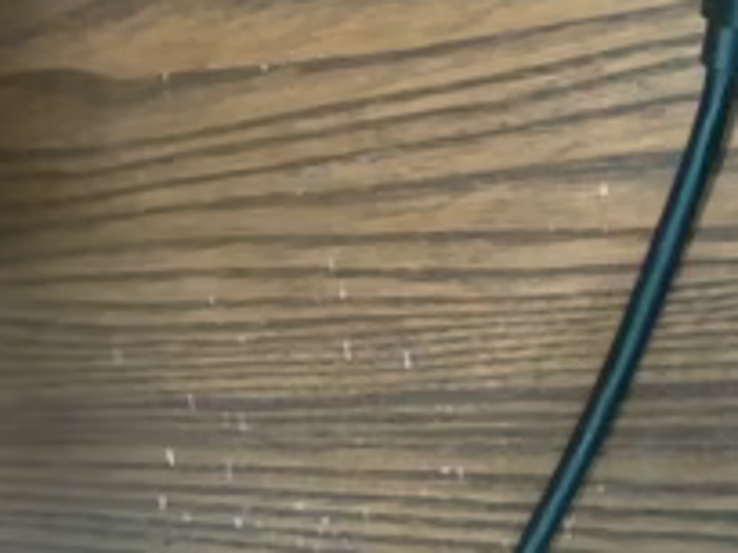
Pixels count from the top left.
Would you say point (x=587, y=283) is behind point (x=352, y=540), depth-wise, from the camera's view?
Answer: No.
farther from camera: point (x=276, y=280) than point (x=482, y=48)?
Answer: Yes.
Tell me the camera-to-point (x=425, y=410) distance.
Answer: ~7.9 inches.
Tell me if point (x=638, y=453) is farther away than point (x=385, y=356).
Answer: No.
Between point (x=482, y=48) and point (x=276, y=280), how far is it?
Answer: ~2.4 inches.
